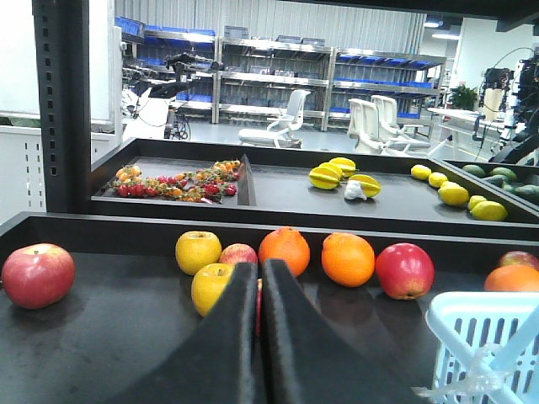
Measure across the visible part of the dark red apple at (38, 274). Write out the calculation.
Actual size ≈ 8.7 cm
Edge pixels: (31, 245), (46, 305)
Apparent size = sqrt((46 - 31)^2 + (305 - 245)^2) = 62 px
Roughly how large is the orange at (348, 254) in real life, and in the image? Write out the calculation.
Actual size ≈ 9.0 cm
Edge pixels: (348, 233), (348, 286)
Apparent size = 286 - 233 = 53 px
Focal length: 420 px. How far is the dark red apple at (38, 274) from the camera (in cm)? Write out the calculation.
Depth = focal length * actual size / apparent size = 420 * 8.7 / 62 = 58.9 cm
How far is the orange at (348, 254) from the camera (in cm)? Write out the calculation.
Depth = focal length * actual size / apparent size = 420 * 9.0 / 53 = 71.3 cm
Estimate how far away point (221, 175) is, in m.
1.304
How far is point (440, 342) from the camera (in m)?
0.394
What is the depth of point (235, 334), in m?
0.080
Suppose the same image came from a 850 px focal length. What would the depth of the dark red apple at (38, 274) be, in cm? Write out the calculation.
Depth = focal length * actual size / apparent size = 850 * 8.7 / 62 = 119.3 cm
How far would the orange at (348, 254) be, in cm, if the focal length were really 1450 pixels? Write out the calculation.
Depth = focal length * actual size / apparent size = 1450 * 9.0 / 53 = 246.2 cm
